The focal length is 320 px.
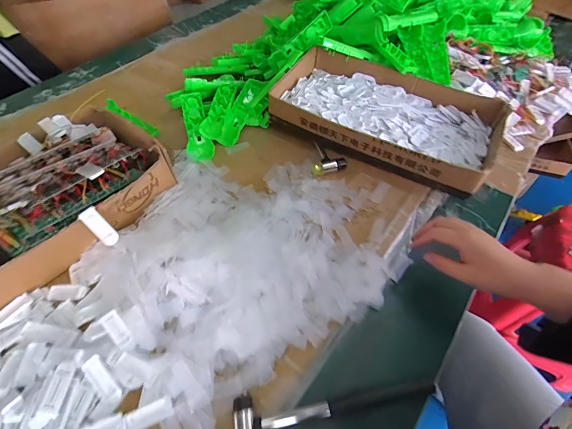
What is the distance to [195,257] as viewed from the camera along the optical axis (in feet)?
1.43

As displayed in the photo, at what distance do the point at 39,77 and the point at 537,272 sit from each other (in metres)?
1.37

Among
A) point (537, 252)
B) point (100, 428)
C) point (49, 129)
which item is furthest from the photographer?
point (537, 252)

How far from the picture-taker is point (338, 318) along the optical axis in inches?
16.81

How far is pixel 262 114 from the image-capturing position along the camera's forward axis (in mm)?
694

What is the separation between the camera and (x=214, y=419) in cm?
37.0

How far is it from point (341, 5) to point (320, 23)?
0.12 metres

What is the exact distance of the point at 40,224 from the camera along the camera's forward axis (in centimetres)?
43.5

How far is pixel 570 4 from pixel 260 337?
51.66 inches

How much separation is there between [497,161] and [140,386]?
0.71m

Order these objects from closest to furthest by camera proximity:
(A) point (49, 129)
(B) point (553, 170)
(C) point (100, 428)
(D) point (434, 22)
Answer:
(C) point (100, 428)
(A) point (49, 129)
(D) point (434, 22)
(B) point (553, 170)

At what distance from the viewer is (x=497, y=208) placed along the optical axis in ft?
1.83

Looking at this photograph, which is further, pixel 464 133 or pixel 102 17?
pixel 102 17

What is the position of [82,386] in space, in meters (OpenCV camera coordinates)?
(-0.236, 0.201, 0.383)

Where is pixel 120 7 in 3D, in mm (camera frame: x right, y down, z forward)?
(-654, -822, 1297)

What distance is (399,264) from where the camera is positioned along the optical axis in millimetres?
492

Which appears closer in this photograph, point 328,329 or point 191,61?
point 328,329

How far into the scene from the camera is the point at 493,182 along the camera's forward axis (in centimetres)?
59.3

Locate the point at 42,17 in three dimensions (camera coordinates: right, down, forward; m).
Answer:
(-0.816, -0.664, 1.108)

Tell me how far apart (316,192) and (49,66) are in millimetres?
1058

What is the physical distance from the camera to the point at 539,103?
713 millimetres

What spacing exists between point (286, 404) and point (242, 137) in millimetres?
506

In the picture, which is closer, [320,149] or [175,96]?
[320,149]
